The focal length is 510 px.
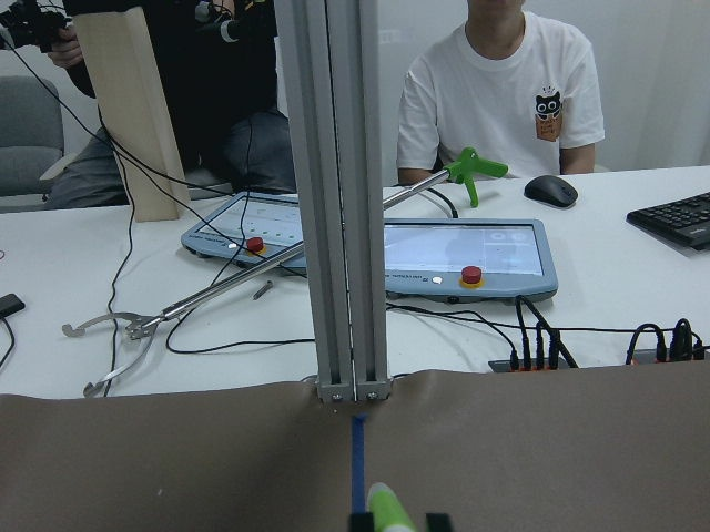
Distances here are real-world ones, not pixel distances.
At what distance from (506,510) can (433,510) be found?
0.180 feet

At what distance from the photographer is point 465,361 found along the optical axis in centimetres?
66.8

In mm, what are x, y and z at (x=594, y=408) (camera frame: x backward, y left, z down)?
(-461, -215, 130)

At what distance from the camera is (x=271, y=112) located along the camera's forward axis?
4.512 feet

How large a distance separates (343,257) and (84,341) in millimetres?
542

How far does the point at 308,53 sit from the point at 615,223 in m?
0.81

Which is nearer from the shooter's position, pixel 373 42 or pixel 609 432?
pixel 373 42

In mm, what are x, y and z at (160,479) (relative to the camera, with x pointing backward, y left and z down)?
(-425, 162, 179)

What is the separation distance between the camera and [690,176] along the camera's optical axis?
1.10m

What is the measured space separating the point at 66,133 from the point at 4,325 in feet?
4.84

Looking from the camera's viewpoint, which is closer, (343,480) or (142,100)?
(343,480)

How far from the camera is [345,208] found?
1.232 ft

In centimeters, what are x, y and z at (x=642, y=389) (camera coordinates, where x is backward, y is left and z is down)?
(-47.6, -26.8, 11.7)

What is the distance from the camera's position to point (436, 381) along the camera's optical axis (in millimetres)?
490

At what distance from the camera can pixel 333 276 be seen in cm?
40.4

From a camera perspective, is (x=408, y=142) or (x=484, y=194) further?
(x=408, y=142)

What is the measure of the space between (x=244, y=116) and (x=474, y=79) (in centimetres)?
58.9

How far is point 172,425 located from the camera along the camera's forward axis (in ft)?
1.55

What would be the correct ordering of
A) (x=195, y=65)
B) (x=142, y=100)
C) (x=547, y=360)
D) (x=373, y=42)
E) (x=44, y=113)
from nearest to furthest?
(x=373, y=42)
(x=547, y=360)
(x=142, y=100)
(x=195, y=65)
(x=44, y=113)

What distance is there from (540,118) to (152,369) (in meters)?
1.06

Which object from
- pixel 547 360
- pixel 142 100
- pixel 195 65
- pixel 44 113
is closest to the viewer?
pixel 547 360

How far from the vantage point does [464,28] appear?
1247 millimetres

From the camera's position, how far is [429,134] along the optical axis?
1300 mm
